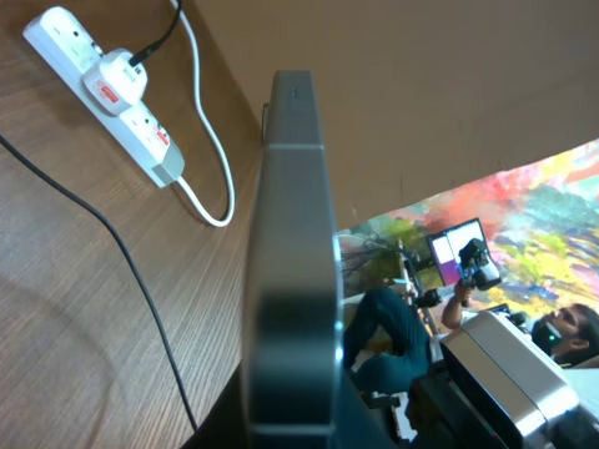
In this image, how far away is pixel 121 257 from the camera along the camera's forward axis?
392mm

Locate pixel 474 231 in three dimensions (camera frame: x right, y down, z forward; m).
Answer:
(1.103, 0.043, 2.564)

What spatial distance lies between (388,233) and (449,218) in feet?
1.359

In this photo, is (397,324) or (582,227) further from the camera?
(582,227)

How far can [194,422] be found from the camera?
0.060m

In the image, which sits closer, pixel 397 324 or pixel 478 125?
pixel 478 125

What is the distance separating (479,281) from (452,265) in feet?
1.511

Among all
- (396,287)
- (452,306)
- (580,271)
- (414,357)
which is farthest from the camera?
(580,271)

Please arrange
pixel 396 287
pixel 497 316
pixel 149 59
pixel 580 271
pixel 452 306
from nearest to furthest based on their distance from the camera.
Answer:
pixel 497 316, pixel 149 59, pixel 452 306, pixel 396 287, pixel 580 271

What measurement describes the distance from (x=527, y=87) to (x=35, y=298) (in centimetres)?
86.3

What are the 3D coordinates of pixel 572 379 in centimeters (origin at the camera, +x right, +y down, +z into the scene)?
(9.3, 5.3, 13.8)

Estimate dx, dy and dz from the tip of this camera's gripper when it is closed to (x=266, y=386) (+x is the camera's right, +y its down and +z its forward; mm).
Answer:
(-1, -12, -40)

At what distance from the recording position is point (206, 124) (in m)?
0.642

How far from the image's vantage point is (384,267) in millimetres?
2557

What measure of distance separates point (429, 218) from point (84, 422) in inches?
103.84

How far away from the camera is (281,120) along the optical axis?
0.090 meters

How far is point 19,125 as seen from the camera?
0.334 metres

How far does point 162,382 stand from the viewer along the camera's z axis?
1.283 ft

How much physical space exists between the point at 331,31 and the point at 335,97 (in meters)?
0.125

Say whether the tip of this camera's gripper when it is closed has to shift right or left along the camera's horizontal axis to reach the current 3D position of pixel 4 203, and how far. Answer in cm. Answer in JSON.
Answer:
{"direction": "left", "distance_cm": 22.1}

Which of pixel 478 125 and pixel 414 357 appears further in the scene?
pixel 414 357

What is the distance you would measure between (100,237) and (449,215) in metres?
2.607

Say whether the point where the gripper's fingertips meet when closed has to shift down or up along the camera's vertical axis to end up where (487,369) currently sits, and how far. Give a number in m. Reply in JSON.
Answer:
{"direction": "down", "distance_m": 0.019}

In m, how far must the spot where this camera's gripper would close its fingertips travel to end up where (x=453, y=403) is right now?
0.133

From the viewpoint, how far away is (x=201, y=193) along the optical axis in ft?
1.863

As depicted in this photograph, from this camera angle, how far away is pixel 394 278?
247.3 cm

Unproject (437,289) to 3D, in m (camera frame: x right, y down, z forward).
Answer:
(0.743, 0.353, 2.195)
